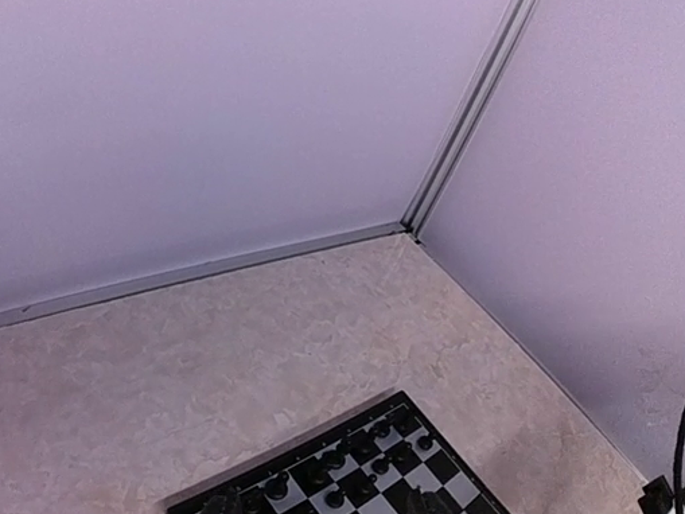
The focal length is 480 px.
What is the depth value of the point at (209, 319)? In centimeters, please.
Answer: 50.4 cm.
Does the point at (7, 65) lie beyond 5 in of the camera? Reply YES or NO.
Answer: YES.
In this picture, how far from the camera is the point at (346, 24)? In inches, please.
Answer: 19.1 in.
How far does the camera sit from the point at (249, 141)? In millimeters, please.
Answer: 517 mm.
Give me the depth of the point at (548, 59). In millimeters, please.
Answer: 632 mm.
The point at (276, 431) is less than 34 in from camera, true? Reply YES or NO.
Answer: YES.
